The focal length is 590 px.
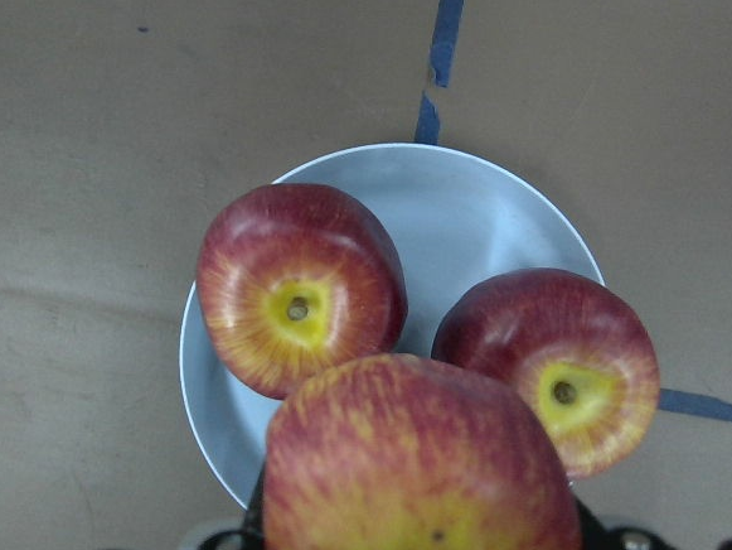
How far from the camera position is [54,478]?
0.274m

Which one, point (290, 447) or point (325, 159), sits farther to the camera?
point (325, 159)

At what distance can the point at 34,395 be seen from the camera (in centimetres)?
26.8

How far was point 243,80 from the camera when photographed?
250 millimetres

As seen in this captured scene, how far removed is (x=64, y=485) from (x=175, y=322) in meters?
0.096

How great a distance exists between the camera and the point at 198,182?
0.838 feet

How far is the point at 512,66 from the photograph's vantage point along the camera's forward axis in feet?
0.816

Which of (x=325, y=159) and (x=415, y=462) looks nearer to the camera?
(x=415, y=462)

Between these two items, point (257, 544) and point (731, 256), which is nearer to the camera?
point (257, 544)

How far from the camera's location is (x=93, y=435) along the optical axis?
0.889ft

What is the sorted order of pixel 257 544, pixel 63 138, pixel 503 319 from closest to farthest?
pixel 257 544
pixel 503 319
pixel 63 138

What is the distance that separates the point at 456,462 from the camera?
115 millimetres

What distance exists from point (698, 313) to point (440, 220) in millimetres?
125

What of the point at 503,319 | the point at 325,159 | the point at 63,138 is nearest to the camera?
the point at 503,319

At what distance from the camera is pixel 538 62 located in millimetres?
248

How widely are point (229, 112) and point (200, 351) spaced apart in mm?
103

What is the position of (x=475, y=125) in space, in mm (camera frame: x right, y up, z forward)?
(47, 64, 252)

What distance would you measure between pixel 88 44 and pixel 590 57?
21.4cm

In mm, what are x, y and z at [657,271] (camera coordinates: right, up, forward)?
(129, 1, 261)

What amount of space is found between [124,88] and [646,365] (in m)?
0.233

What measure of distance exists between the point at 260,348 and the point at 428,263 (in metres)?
0.094

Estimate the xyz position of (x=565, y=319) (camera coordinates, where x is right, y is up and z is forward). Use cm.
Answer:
(6.7, -1.5, 19.7)

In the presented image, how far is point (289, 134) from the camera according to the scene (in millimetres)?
253
